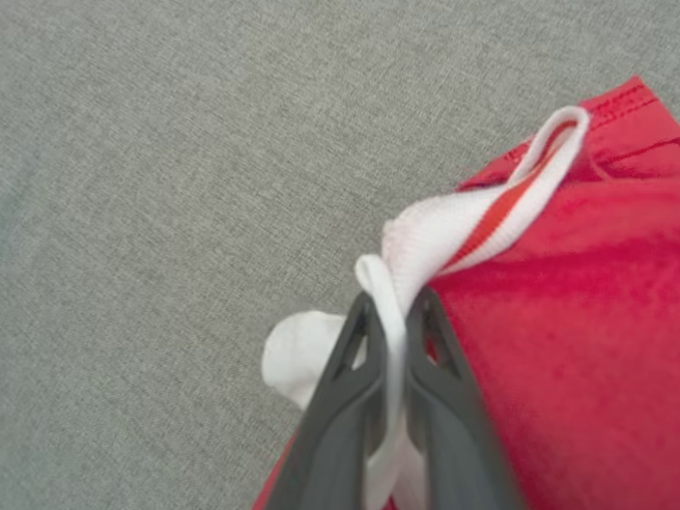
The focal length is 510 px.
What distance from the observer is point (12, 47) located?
0.245 m

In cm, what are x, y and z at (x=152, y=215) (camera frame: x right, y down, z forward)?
(-7.1, -1.5, 20.1)

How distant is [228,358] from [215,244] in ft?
0.136

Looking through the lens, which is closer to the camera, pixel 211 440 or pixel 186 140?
pixel 211 440

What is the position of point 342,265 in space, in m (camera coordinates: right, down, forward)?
(0.001, 0.004, 0.173)

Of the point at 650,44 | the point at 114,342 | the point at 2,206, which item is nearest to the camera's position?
the point at 650,44

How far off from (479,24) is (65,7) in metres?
0.188

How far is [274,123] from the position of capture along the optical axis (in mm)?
194

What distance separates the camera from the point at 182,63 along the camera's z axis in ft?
0.701

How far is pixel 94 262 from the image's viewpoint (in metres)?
0.205

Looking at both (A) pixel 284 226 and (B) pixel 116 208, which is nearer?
(A) pixel 284 226

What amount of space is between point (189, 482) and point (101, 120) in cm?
14.8

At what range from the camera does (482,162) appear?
169 millimetres

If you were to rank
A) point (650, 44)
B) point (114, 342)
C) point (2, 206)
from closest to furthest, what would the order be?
point (650, 44)
point (114, 342)
point (2, 206)

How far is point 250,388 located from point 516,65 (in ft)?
0.474

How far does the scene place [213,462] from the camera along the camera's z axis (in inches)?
6.91

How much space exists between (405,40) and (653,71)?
0.086 meters

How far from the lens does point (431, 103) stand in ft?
0.590

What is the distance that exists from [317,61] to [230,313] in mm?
100

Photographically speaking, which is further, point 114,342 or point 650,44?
point 114,342

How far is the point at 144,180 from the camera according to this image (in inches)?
8.07

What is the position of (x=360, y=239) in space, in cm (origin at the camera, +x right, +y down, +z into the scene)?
(0.7, -0.5, 17.4)

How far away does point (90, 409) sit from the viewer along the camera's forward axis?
0.196 metres
